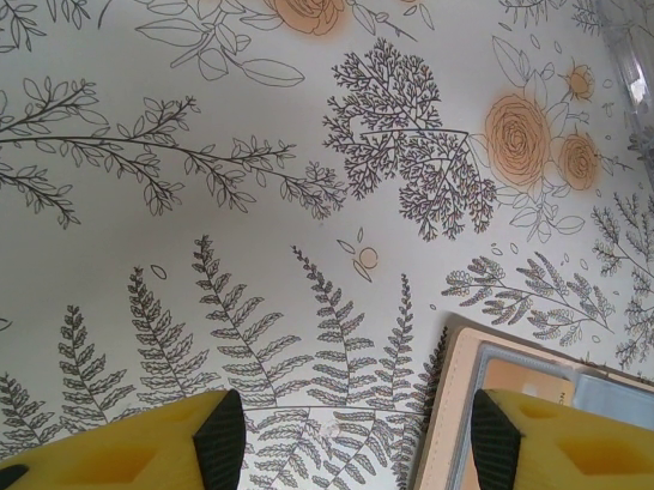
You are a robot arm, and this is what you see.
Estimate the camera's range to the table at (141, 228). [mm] 130
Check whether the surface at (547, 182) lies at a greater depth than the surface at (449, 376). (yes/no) Yes
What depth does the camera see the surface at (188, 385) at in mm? 134
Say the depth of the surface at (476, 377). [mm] 170
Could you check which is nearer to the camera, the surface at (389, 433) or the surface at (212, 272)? surface at (212, 272)
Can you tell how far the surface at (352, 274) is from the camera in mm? 159
